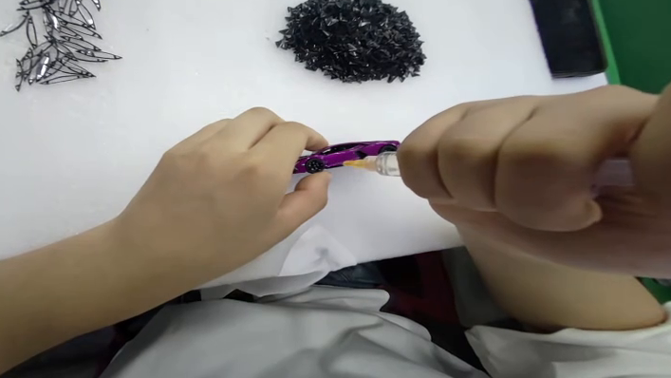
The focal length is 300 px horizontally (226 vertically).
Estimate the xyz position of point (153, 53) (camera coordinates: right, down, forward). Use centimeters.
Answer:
(-10.5, -10.9, 14.7)

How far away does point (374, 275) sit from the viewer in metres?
0.423

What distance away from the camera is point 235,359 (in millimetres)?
222

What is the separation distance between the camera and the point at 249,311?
24.6 centimetres

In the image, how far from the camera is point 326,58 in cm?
19.4

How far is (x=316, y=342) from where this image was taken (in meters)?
0.287

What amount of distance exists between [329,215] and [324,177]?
0.165 ft

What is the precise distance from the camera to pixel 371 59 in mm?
206

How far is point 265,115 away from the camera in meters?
0.136

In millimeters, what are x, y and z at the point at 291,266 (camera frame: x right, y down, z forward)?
(-28, 62, 194)

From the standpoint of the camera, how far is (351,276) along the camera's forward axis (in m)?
0.392

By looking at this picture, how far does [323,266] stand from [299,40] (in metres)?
0.192

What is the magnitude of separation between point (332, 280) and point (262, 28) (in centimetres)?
33.5

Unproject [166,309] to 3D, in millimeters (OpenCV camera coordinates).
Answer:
(-130, 129, 225)

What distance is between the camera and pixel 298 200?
14.7 centimetres
